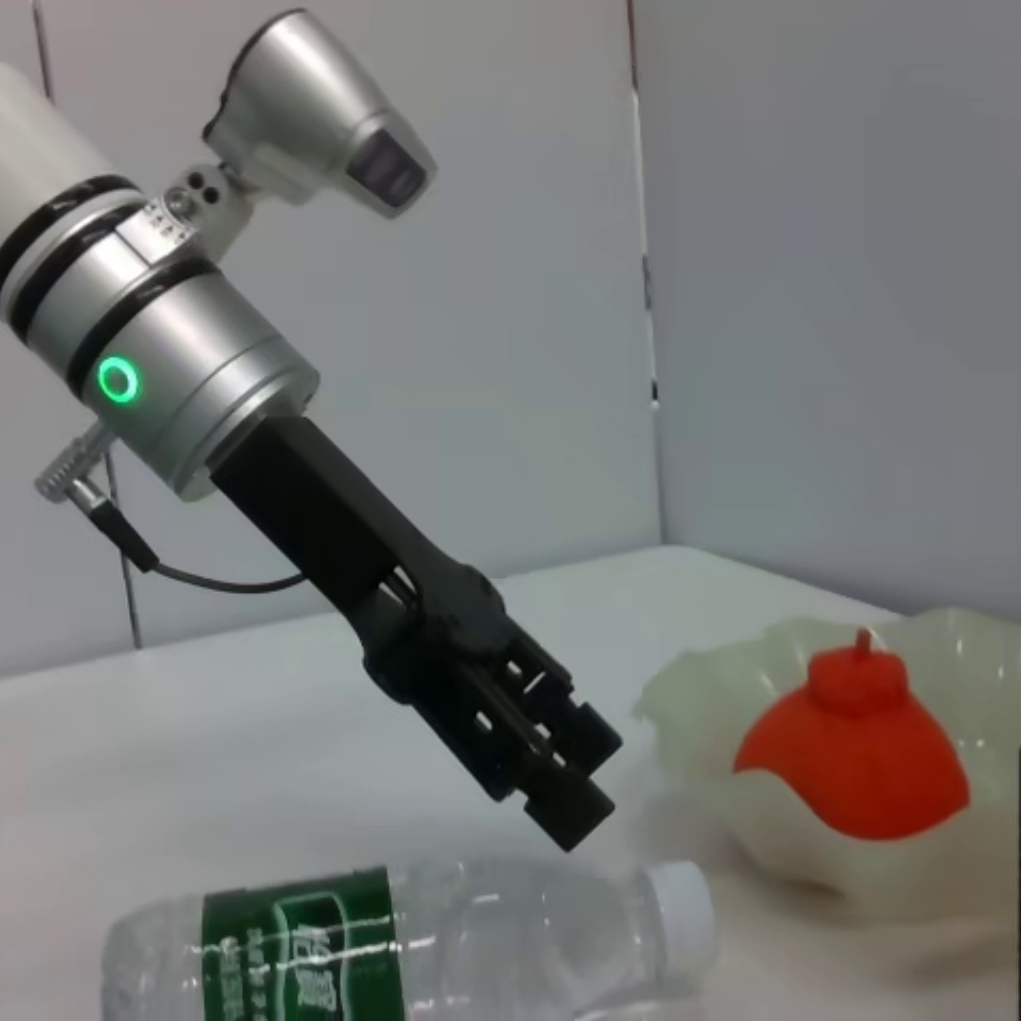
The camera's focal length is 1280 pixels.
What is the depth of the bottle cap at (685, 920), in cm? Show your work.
Real size ≈ 3.8 cm
Edge pixels: (674, 864), (696, 977)
Apparent size = √((696 − 674)² + (977 − 864)²) = 115 px
Depth = focal length × real size / apparent size = 1280 × 3.8 / 115 = 42.3 cm
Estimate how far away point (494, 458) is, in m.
0.932
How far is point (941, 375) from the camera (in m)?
0.730
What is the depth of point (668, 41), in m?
0.874
